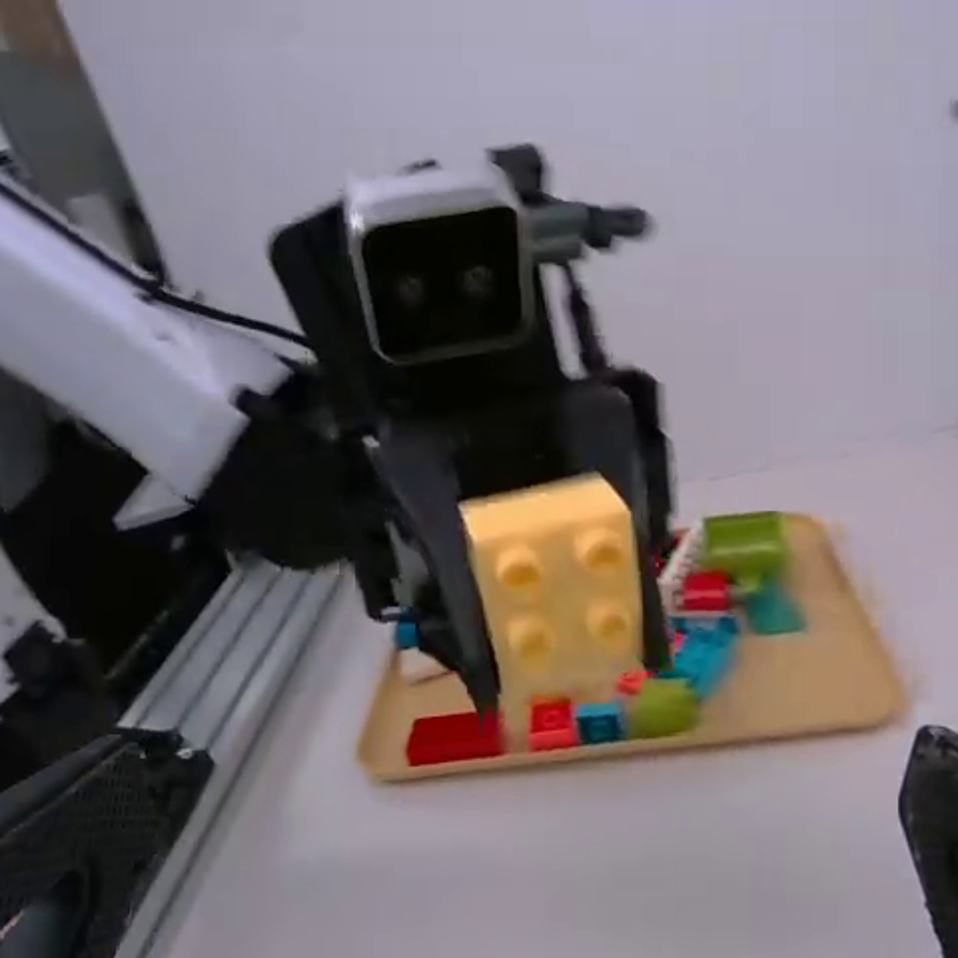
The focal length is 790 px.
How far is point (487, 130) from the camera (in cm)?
70.7
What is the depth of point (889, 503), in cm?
71.5
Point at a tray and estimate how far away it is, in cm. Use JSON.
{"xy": [823, 679], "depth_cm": 53.3}
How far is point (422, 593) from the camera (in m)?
0.225
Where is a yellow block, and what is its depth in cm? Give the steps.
Position in the image: (551, 547)
Endpoints: (540, 485), (585, 695)
Size in pixels = √((585 − 540)² + (695 − 485)²) = 215 px
True size ≈ 4.3 cm
Depth = focal length × true size / size in pixels = 790 × 4.3 / 215 = 15.8 cm
